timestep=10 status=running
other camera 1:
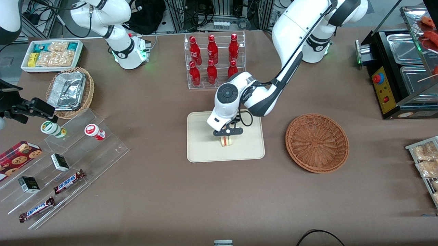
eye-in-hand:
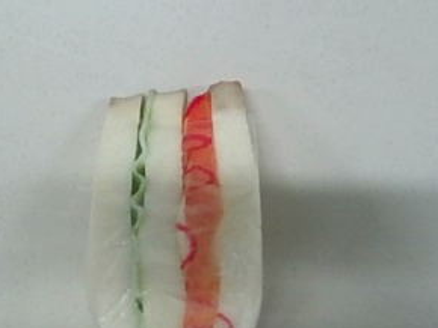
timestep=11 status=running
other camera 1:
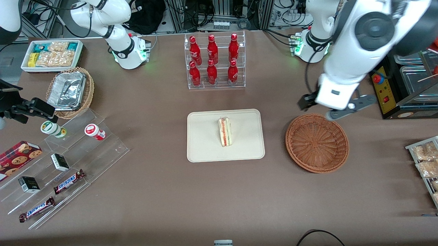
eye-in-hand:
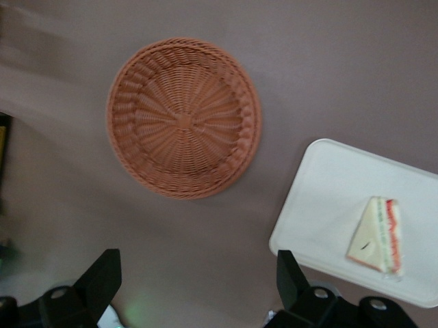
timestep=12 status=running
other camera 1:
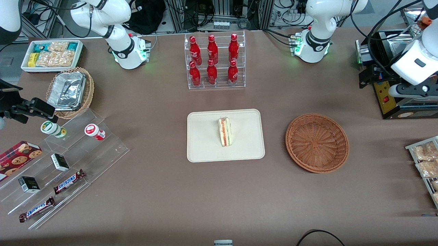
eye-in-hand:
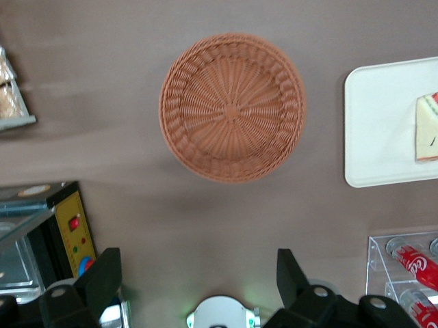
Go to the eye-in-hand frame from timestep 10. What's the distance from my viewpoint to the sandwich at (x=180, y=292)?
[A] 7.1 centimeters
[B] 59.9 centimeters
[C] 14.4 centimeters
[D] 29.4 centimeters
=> C
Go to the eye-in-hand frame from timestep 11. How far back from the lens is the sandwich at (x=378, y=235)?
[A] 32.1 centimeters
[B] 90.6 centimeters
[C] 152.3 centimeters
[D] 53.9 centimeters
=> D
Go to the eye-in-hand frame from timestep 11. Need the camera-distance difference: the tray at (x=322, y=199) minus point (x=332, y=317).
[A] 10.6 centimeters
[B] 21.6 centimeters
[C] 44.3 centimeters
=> C
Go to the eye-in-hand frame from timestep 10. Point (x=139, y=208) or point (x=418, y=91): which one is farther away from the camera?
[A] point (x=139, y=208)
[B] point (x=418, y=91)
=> B
